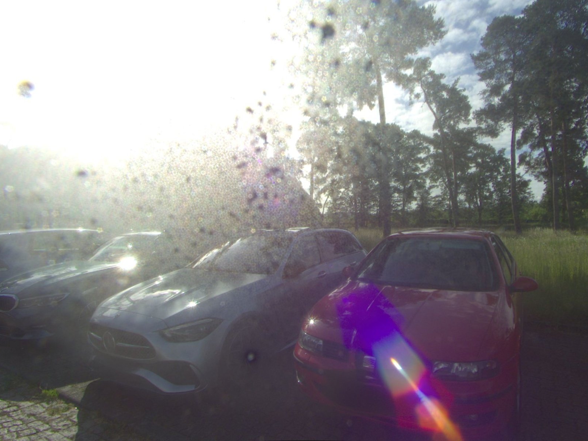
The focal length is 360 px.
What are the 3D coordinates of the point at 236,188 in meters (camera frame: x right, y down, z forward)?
(-1.71, -0.93, 10.91)

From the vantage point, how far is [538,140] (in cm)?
3914

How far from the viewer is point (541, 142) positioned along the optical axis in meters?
38.9

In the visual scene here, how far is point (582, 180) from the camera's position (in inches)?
1627

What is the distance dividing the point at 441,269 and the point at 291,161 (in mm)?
10189

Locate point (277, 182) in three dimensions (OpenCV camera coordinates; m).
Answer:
(-0.63, -1.38, 13.74)

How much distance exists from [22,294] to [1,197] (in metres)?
85.8

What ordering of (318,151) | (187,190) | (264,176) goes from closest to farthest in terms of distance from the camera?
(318,151) < (264,176) < (187,190)

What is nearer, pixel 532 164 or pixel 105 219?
pixel 532 164

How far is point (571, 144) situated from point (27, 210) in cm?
8406

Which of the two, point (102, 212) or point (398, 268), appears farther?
point (102, 212)

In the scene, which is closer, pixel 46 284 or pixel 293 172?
pixel 46 284

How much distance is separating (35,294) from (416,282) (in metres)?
4.76

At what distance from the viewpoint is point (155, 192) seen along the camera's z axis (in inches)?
1398

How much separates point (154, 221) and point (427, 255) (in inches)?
2570

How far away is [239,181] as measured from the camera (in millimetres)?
11042

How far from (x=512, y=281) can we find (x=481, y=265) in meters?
1.33

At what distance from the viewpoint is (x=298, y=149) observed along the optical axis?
1303cm

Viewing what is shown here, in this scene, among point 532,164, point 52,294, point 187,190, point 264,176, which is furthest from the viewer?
point 532,164

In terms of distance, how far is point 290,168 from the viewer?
14713 millimetres

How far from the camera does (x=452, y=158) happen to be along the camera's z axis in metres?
47.0

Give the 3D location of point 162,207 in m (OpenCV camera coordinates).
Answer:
(-23.62, -2.23, 65.71)

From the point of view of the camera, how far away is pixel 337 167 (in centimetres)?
5374
